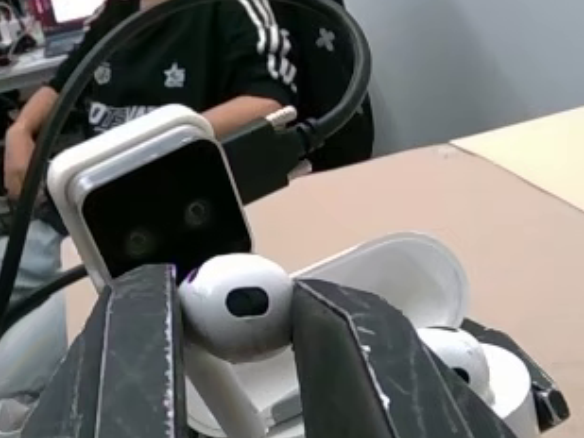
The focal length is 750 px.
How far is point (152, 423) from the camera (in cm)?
6.4
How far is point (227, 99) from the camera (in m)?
1.13
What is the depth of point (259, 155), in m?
0.21
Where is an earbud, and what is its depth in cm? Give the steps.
Pixel: (235, 301)
Endpoints: (236, 255), (236, 361)
Size in pixels = 361 - 255 = 106 px
Real size: about 1.5 cm
Distance from the camera = focal length * real size / size in pixels = 750 * 1.5 / 106 = 10.6 cm
